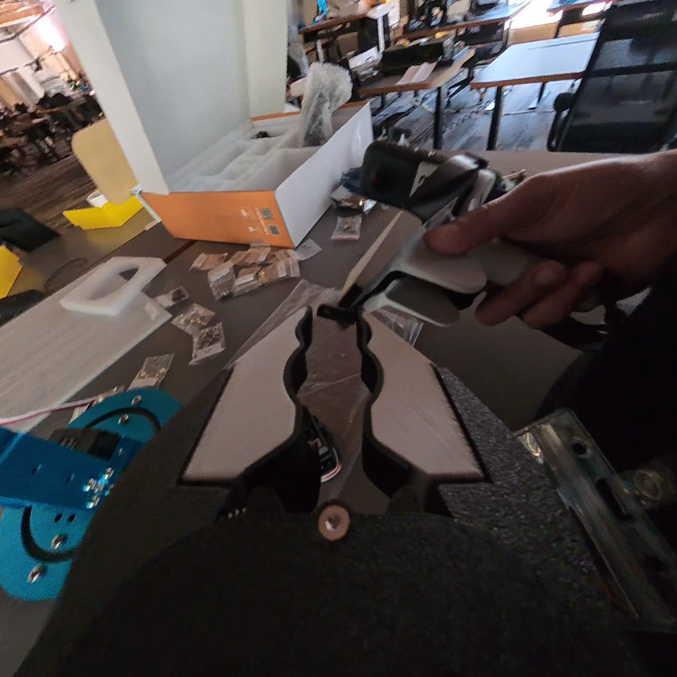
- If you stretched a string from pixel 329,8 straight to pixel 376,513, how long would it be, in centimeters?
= 622.1
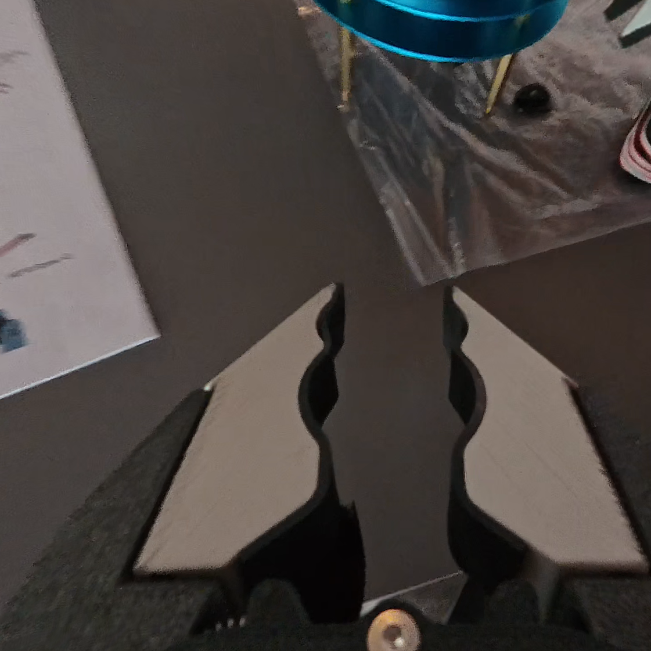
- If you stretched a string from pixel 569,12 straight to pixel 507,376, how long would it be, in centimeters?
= 26.6
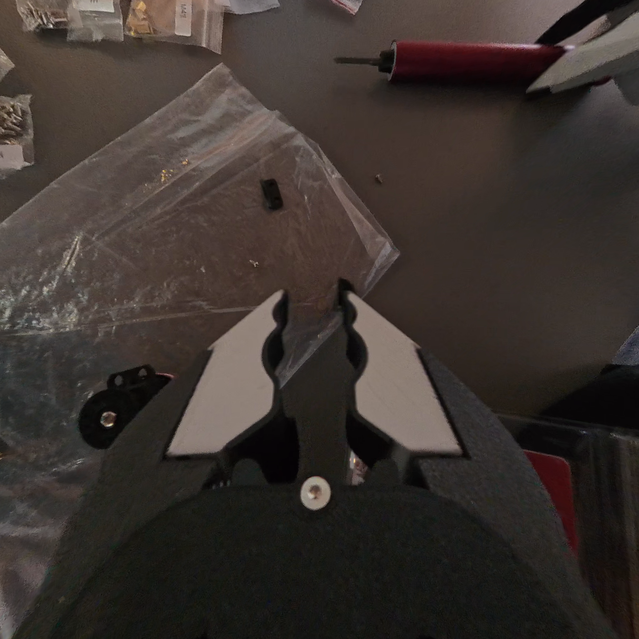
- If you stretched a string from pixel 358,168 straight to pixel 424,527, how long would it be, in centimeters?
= 18.7
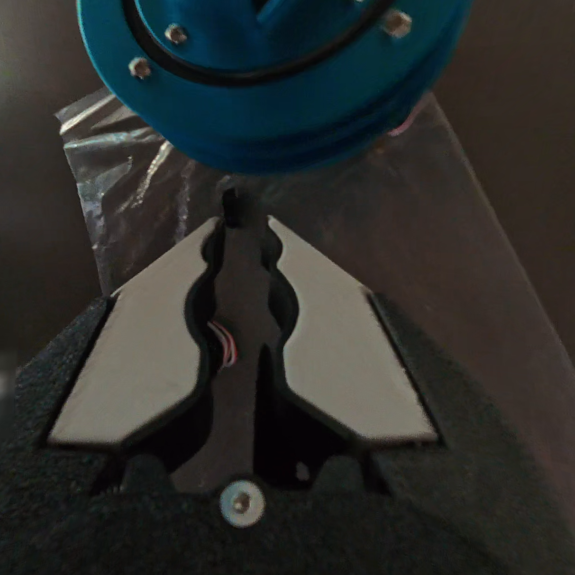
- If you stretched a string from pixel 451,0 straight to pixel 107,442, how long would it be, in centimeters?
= 12.1
